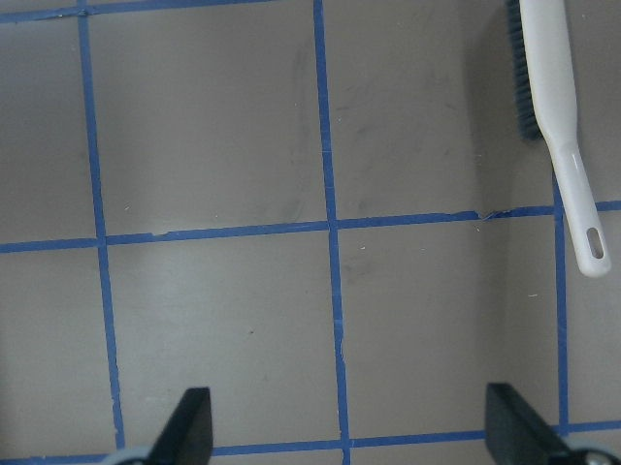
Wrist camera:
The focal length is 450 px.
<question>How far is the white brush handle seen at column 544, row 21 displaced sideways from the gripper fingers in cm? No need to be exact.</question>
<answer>Right 20 centimetres.</answer>
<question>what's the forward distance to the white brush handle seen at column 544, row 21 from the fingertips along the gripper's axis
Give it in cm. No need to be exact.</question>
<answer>Around 27 centimetres.</answer>
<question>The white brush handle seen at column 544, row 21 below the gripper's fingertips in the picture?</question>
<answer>No.</answer>
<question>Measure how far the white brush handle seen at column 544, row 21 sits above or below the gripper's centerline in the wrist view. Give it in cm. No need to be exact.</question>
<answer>Up 23 centimetres.</answer>
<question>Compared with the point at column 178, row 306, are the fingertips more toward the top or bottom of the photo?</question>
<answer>Bottom.</answer>
